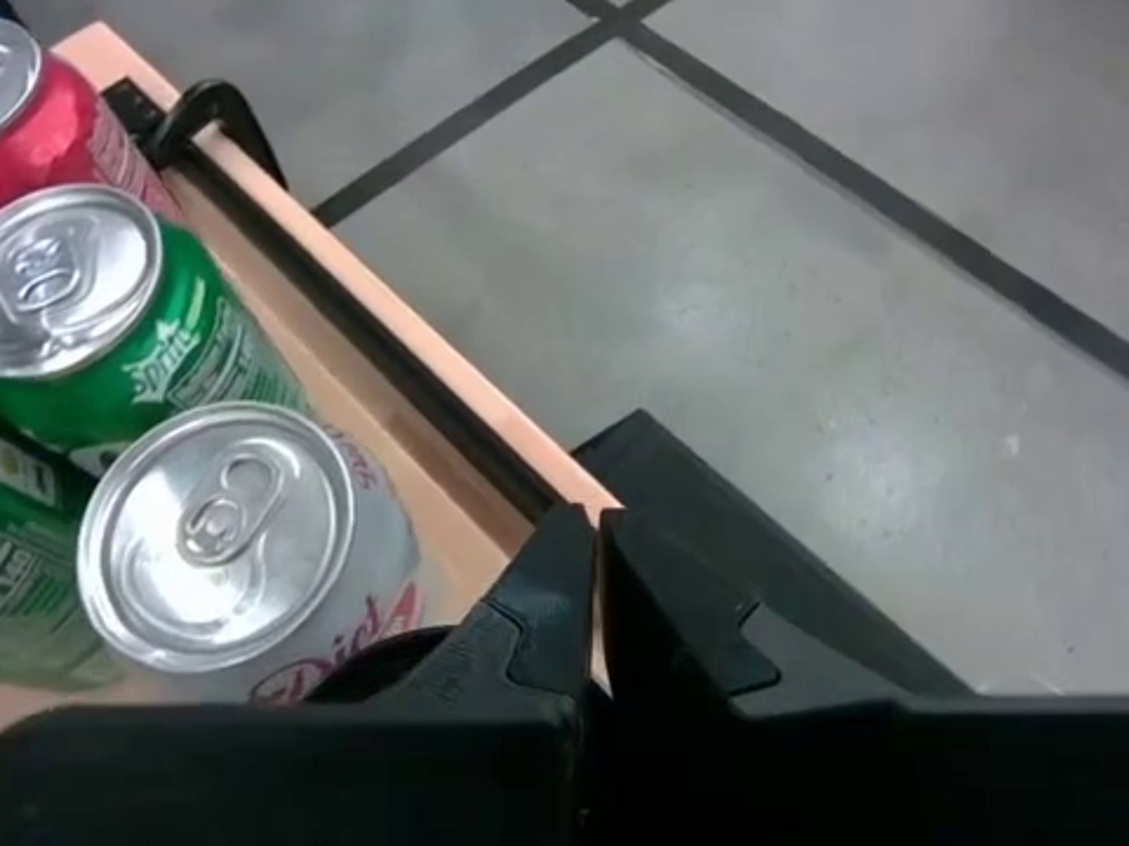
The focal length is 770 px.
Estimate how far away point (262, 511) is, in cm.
14.9
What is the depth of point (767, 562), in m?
0.740
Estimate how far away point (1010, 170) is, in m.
1.534
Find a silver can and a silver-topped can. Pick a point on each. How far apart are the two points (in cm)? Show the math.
Silver can: at (248, 548), depth ≈ 14.6 cm
Silver-topped can: at (97, 325), depth ≈ 16.9 cm
Gap across the image ≈ 6.2 cm
Depth gap = 16.9 - 14.6 = 2.3 cm
Distance = sqrt(gap across the image^2 + depth gap^2) = sqrt(6.2^2 + 2.3^2) = 6.6 cm
